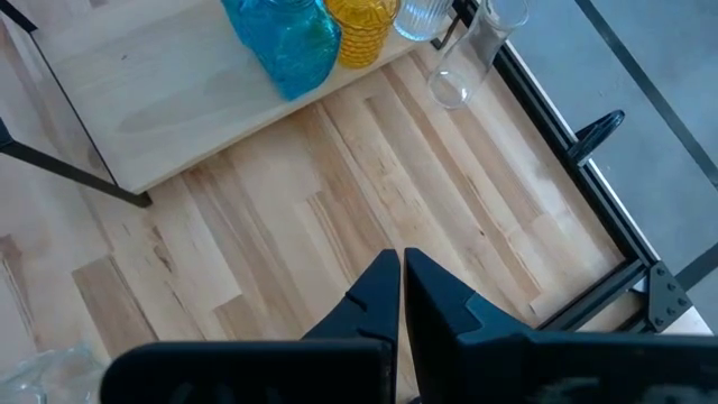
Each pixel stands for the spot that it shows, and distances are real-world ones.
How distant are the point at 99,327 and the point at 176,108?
0.742 feet

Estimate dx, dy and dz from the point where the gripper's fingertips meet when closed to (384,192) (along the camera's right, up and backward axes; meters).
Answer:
(0.009, 0.030, -0.313)

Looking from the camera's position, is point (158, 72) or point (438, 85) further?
point (438, 85)

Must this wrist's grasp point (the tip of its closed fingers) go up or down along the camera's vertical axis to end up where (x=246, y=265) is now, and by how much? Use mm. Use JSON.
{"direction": "down", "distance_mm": 48}

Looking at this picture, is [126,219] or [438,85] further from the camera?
[438,85]

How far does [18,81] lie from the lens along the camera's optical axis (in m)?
0.388

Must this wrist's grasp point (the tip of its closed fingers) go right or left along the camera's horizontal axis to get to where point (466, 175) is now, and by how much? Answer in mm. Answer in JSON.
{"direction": "right", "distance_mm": 110}

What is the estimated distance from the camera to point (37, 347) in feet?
1.106

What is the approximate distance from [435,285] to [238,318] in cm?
34.1

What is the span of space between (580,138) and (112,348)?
0.572 metres

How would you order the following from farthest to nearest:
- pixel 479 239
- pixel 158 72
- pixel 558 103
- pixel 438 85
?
pixel 558 103 > pixel 438 85 > pixel 479 239 > pixel 158 72

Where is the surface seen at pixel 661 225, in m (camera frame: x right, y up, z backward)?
(1.194, -0.092, -1.460)

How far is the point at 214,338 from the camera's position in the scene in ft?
1.187

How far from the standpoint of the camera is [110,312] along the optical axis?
353 millimetres

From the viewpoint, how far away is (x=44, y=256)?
0.355m

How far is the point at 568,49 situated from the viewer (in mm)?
1574

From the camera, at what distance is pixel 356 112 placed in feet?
1.441

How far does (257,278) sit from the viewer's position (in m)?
0.380

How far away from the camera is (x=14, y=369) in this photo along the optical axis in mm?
331

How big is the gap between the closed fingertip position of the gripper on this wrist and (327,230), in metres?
0.299

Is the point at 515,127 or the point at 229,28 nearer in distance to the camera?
the point at 229,28

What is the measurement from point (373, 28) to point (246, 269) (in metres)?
0.270

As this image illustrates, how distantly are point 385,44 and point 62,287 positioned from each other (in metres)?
0.417

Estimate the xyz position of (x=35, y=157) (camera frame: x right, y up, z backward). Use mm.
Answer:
(-209, 28, -227)

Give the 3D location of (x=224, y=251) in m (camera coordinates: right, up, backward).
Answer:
(-0.149, -0.052, -0.381)

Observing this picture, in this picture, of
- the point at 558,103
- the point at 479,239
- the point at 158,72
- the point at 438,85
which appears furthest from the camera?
the point at 558,103

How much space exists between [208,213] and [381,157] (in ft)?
0.667
